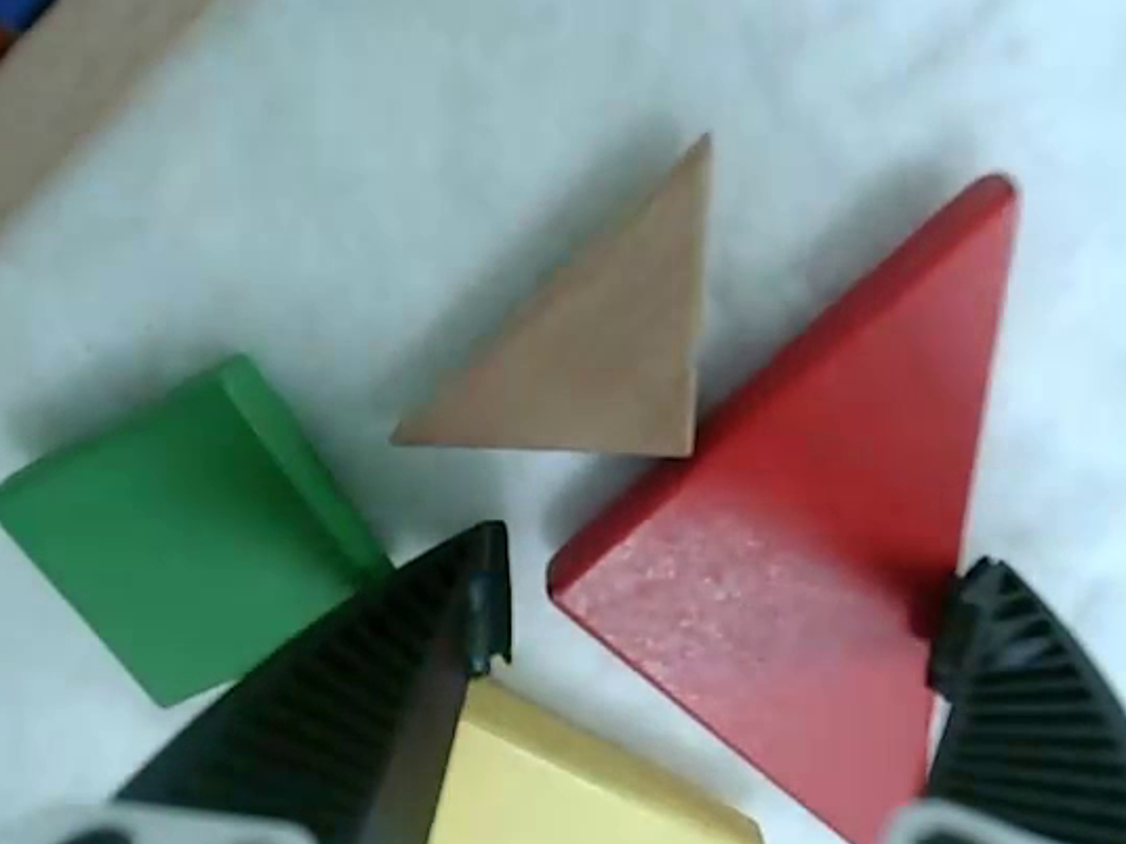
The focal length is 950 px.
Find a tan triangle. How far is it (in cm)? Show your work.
Pixel: (590, 329)
Edges: (544, 282), (693, 440)
Apparent span = √((693 - 544)² + (440 - 282)²) = 217 px
Actual span ≈ 2.3 cm
Depth = focal length × actual span / apparent span = 950 × 2.3 / 217 = 10.1 cm
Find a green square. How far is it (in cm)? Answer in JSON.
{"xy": [182, 531], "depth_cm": 10.8}
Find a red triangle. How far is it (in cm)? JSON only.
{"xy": [811, 531], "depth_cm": 10.7}
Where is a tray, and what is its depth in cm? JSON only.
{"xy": [34, 125], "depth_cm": 9.2}
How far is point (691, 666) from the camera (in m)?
0.11
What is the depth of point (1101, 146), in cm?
9.8
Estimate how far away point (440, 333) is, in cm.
10.7
